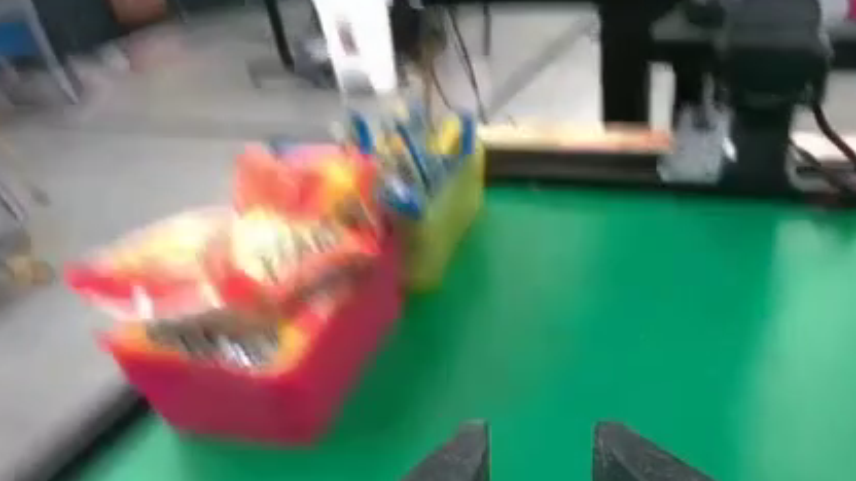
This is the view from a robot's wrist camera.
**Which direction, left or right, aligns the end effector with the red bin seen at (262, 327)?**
Left.

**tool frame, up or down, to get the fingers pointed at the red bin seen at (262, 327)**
Down.

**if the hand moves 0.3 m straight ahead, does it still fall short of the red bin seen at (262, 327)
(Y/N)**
N

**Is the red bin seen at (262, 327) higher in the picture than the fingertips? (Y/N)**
Y.

